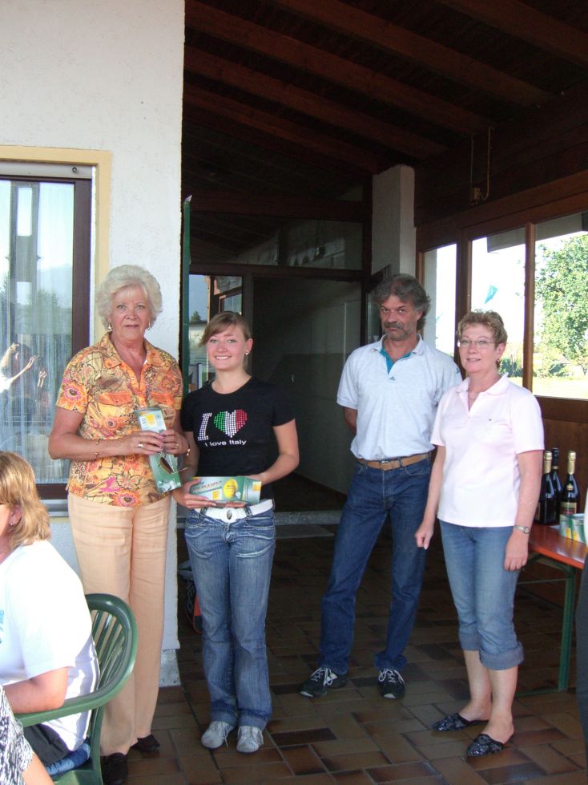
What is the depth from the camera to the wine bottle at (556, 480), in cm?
372.0
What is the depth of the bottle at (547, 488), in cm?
364.6
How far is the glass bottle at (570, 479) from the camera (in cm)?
368.0
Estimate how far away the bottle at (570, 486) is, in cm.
368.0
